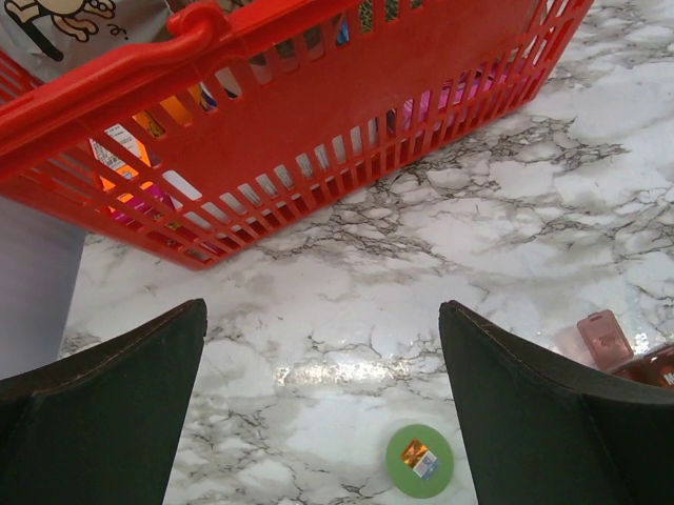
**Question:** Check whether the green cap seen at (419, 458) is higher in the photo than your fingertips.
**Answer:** No.

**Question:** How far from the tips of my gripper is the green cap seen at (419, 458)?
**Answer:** Looks like 20.7 cm.

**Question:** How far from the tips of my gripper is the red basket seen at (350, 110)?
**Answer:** Looks like 17.8 cm.

